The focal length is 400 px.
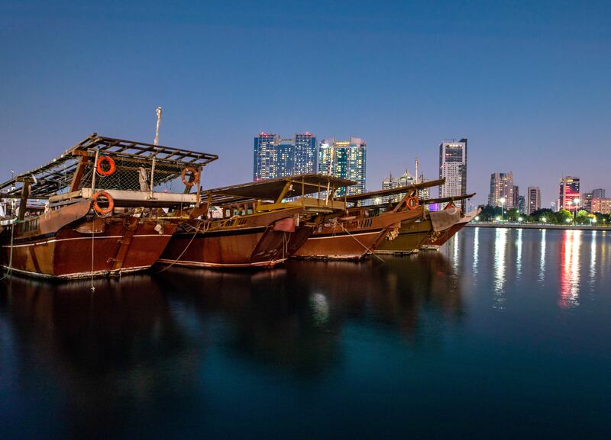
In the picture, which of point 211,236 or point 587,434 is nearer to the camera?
point 587,434

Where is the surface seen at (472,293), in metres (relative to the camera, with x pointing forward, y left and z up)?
(13.06, -5.43, -2.41)

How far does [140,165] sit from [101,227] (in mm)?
2820

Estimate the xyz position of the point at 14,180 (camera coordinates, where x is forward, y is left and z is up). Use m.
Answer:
(15.81, 11.48, 1.56)

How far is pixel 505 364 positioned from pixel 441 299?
17.9 ft

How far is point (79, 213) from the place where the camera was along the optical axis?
41.3 ft

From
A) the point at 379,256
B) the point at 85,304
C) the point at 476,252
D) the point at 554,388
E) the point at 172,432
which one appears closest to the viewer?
the point at 172,432

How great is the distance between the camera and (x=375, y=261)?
914 inches

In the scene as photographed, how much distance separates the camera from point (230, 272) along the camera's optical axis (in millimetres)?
17312

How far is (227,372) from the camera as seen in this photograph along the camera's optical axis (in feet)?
19.6

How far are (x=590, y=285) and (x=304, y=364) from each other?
1446 cm

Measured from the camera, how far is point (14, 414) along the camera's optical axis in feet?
15.4

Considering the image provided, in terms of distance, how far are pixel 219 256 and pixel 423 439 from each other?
1503 centimetres

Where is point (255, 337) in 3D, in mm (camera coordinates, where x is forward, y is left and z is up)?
(7773, 969, -2278)

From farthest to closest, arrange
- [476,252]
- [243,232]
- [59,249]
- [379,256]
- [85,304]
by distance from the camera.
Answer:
[476,252], [379,256], [243,232], [59,249], [85,304]

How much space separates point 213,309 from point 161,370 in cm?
417

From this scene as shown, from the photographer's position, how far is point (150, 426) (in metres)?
4.45

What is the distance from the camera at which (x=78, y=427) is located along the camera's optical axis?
4.41 metres

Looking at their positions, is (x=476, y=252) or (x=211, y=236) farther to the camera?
(x=476, y=252)

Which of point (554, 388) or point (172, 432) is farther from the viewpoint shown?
point (554, 388)

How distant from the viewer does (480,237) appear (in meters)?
66.5

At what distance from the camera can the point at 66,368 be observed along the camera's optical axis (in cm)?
604

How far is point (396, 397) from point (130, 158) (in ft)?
40.7
